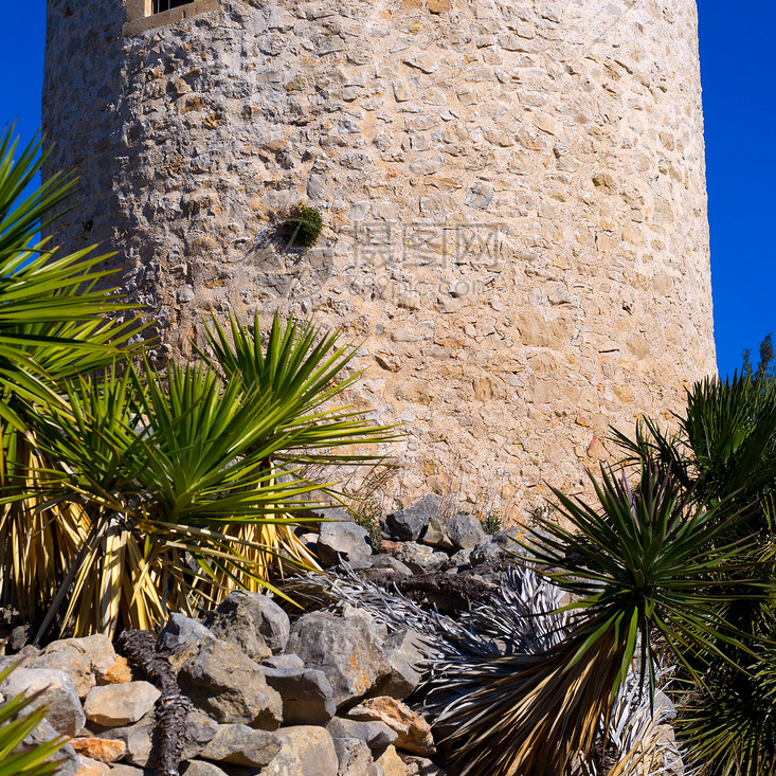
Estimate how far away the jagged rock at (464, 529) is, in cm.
676.2
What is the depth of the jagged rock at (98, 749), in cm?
394.3
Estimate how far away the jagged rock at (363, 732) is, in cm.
489.5
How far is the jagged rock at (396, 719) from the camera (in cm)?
510.9
